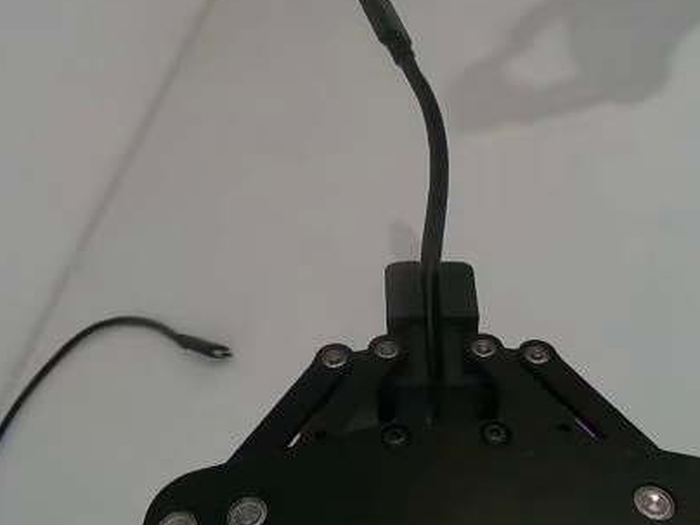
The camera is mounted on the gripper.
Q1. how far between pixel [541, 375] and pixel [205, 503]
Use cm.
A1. about 7.1 cm

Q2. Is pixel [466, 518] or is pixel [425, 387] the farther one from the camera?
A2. pixel [425, 387]

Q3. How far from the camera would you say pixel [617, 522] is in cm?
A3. about 9.2 cm

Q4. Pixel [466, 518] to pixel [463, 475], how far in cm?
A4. about 0.7 cm

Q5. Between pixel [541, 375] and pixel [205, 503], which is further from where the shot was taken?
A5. pixel [541, 375]

